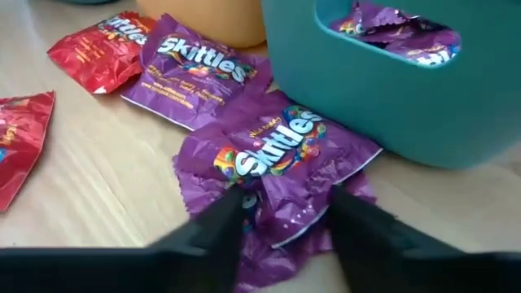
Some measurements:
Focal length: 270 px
**Question:** To point my fingers straight at the teal bin at column 391, row 106, up or down in my image?
**Answer:** up

**Question:** How far must I push the gripper forward so the fingertips line up with the teal bin at column 391, row 106? Measure in cm. Digits only.
**Answer:** 1

**Question:** Is the teal bin at column 391, row 106 leftwards compared to the claw?
**Answer:** Nope.

**Question:** fingertips to the flat purple packet at column 277, row 155 under 3 cm?
**Answer:** Yep.

